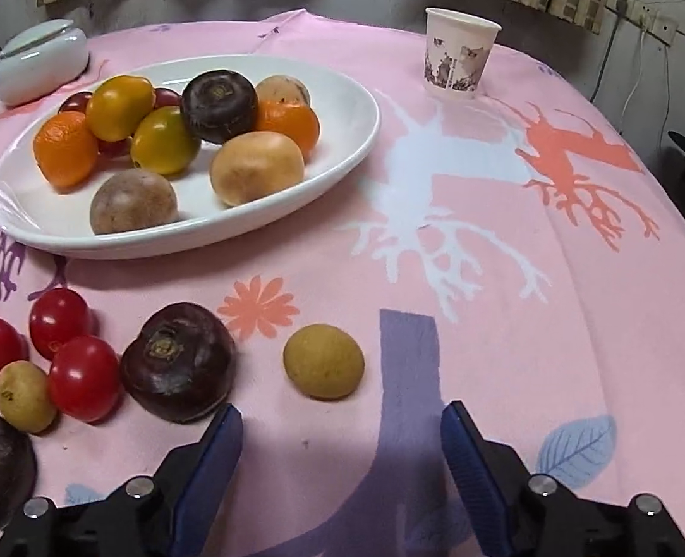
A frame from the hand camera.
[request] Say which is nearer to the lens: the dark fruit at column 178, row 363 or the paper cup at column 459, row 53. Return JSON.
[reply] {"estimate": "dark fruit"}
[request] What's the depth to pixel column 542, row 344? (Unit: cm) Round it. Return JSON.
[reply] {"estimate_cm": 15}
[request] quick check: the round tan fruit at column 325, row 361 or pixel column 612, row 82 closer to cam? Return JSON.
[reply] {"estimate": "round tan fruit at column 325, row 361"}
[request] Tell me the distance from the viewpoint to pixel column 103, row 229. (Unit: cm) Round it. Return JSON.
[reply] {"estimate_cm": 14}
